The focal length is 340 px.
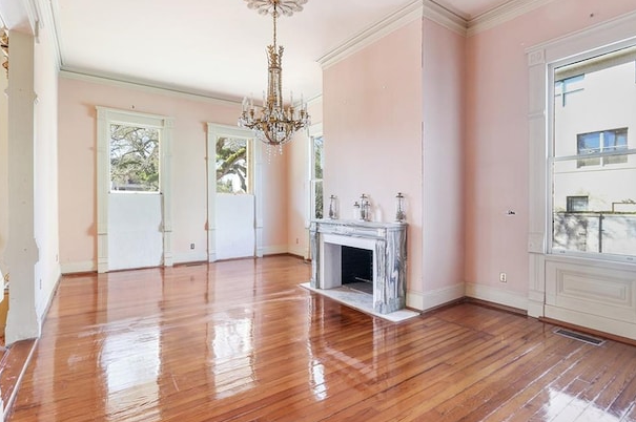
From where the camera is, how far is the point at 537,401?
6.86ft

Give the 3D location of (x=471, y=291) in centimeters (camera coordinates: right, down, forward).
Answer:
(183, 96, 412)

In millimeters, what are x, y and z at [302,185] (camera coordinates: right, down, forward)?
(-338, -547, 7289)

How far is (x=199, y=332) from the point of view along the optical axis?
3.19 metres

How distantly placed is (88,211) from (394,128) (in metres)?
5.05

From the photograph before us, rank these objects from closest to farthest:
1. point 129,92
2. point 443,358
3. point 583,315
point 443,358, point 583,315, point 129,92

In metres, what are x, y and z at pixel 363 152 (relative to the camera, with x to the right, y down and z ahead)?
(0.58, -0.75, 4.42)

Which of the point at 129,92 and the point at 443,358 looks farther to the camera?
the point at 129,92

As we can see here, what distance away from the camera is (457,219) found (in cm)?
408

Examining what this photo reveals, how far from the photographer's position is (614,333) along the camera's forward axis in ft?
10.0

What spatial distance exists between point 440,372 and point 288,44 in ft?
13.6

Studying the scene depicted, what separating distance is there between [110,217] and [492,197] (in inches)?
229

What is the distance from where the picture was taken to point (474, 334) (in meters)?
3.13

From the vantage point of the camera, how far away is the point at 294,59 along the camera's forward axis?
5.05 m

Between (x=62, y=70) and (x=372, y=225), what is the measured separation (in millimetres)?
5432

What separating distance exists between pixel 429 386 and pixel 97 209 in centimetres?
569

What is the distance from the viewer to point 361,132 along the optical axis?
4.45 meters

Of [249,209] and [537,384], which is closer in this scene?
[537,384]

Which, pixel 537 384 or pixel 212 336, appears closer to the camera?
pixel 537 384

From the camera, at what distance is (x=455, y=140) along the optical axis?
4035mm

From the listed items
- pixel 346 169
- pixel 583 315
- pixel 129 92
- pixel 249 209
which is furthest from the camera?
pixel 249 209

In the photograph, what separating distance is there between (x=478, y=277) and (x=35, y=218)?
4584mm

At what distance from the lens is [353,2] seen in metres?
3.65
